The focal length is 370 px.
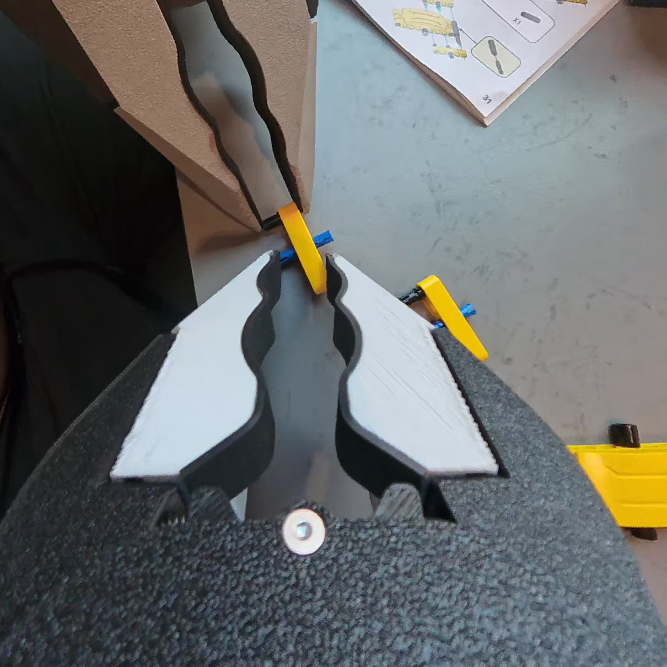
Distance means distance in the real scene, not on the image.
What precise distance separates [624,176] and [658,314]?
0.064 meters

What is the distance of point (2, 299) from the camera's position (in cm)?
22.0

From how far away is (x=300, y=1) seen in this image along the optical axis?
0.325 ft

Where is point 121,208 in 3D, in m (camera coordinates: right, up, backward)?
(-0.165, 0.100, -0.266)

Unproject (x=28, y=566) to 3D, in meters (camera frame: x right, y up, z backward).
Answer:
(-0.043, -0.032, -0.052)

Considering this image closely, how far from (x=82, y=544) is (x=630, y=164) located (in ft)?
0.776

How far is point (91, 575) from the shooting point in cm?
4.9

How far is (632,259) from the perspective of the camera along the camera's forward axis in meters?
0.169

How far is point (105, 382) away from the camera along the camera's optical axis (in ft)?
0.731

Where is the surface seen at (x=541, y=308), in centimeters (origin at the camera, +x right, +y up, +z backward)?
(8.7, 1.3, -16.3)

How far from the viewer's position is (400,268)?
0.157 m

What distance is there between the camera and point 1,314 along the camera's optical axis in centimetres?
21.6

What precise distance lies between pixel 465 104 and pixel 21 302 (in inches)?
10.94

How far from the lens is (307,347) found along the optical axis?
0.150 meters

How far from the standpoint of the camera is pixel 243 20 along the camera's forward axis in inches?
3.80

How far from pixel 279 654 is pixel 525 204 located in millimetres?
178

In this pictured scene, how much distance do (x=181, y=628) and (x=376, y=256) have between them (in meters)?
0.135
